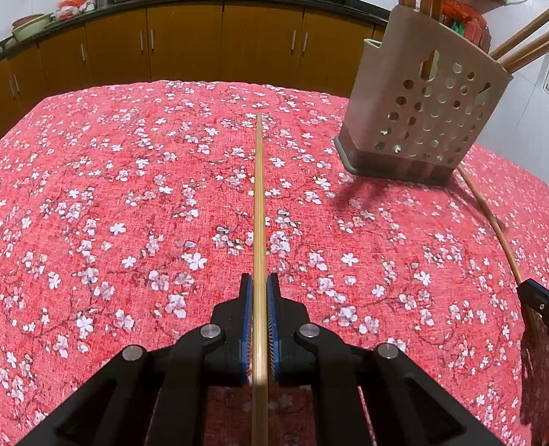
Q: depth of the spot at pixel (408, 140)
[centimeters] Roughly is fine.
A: 18
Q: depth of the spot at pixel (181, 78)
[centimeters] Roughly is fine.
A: 109
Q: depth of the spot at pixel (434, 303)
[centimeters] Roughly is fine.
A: 14
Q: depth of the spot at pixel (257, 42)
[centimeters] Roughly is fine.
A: 99
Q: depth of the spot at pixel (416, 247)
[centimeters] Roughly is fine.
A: 16
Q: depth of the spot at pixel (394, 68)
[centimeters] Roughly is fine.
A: 13
